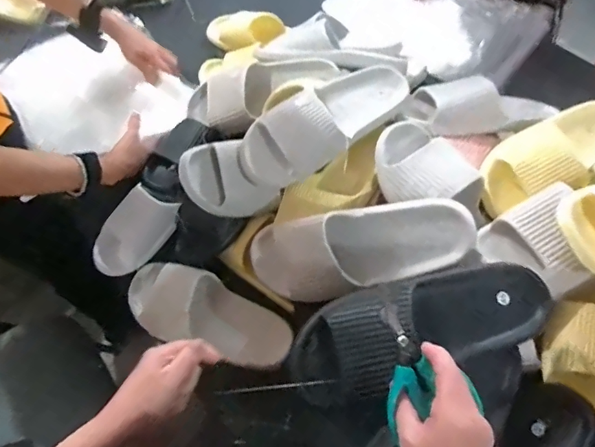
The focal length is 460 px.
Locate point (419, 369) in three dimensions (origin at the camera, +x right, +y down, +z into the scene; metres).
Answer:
(0.109, 0.131, 0.413)

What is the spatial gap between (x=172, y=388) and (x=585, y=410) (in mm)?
449

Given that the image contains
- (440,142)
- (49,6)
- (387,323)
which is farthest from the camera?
(49,6)

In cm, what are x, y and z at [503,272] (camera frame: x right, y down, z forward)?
(22.1, 5.3, 49.5)

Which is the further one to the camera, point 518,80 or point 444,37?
point 518,80

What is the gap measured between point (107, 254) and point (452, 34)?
85.4 centimetres

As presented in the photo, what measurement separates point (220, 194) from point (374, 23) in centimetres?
61.8

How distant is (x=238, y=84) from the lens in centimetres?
72.5

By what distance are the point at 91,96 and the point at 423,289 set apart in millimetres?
763

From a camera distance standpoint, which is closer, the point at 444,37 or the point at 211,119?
the point at 211,119

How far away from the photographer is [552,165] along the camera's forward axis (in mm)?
645

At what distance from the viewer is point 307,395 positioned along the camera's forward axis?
47.4 cm

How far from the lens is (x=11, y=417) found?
1.058m

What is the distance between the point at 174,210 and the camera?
73.7 cm

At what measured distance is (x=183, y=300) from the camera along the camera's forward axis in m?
0.645

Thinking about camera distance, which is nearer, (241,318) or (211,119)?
(241,318)

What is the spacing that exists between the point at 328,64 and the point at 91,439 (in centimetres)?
61.7

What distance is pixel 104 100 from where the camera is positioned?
0.920m

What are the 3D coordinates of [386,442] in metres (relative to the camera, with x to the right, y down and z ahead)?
(0.082, 0.202, 0.426)

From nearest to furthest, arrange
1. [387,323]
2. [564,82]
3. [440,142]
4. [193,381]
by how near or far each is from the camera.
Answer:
[387,323] → [193,381] → [440,142] → [564,82]

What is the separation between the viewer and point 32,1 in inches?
41.04

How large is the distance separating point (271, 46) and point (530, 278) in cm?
60.6

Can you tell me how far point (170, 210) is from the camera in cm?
73.8
